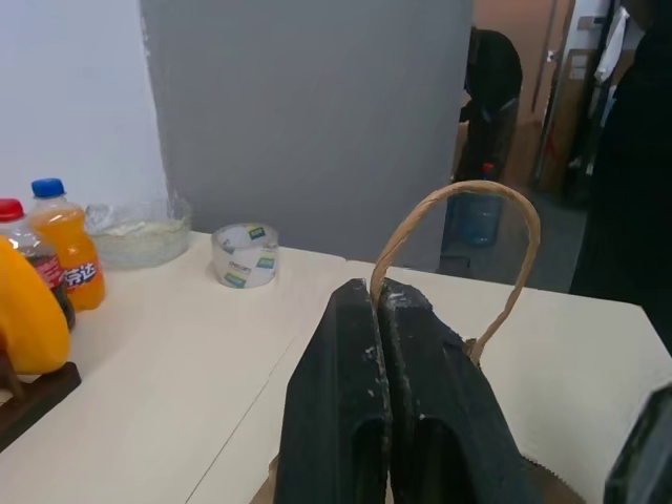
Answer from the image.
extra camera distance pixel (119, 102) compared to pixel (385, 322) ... 22.9 in
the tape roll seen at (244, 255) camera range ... 20.9 in
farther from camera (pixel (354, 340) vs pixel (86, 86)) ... pixel (86, 86)
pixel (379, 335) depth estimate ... 2.8 in
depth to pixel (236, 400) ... 14.6 in
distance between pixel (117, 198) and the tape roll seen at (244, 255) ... 11.8 in
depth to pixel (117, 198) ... 26.7 in
